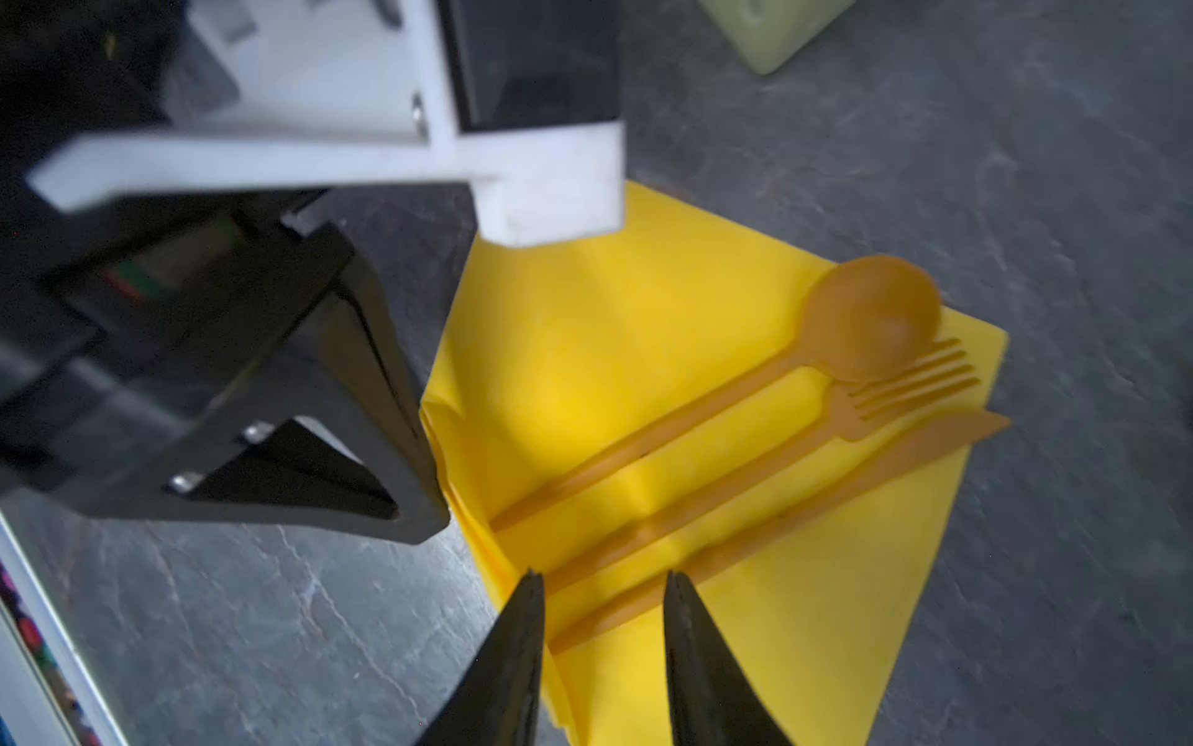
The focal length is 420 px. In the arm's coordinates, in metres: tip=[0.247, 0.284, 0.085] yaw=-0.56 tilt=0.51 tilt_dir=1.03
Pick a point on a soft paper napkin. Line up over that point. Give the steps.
Soft paper napkin: pixel (614, 335)
Spot straight below the gripper: (600, 508)
Gap right in the picture ≈ 0.005 m
Gap up in the picture ≈ 0.062 m
Picture right, in the arm's axes = (cos(yaw), sin(yaw)) = (cos(-0.56), sin(-0.56)) = (0.847, -0.531)
Picture up, in the arm's axes = (-sin(yaw), cos(yaw)) = (0.531, 0.847)
Move = gap right × picture right + gap up × picture up = 0.005 × (0.847, -0.531) + 0.062 × (0.531, 0.847) = (0.037, 0.050) m
New position = tip + move = (0.247, 0.284) + (0.037, 0.050) = (0.284, 0.334) m
Distance to move = √(0.037² + 0.050²) = 0.062 m
Lined up before the move (within 0.02 m)? 0.062 ≥ 0.02, so no
